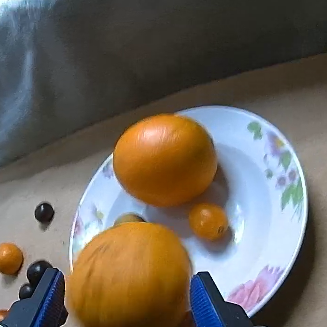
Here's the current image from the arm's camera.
To grasp the small orange fruit at (208, 220), what opening width is needed? (Unit: metres)
about 0.026 m
Tell me the distance from the viewpoint to the small orange fruit at (208, 220). (Unit: metres)
about 0.178 m
